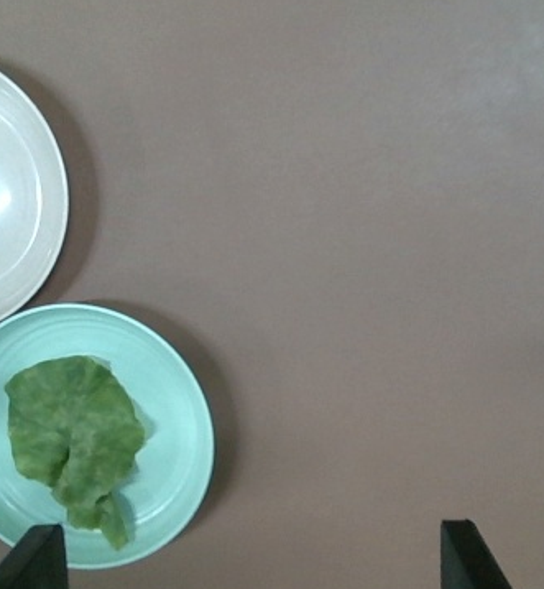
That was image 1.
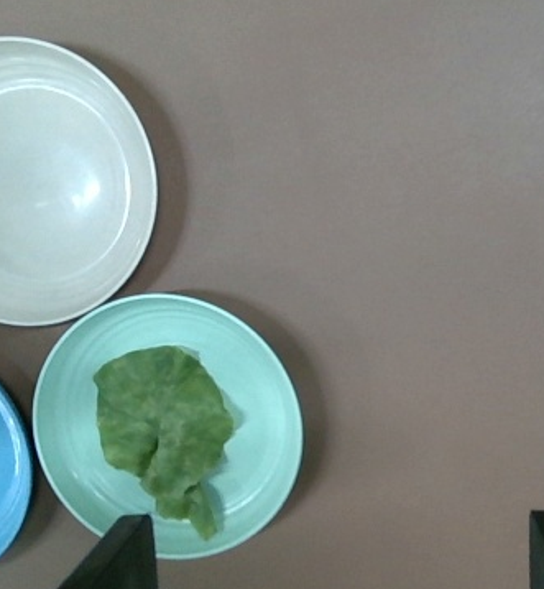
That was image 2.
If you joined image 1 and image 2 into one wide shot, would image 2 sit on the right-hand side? no
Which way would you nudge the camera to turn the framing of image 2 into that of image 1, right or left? right
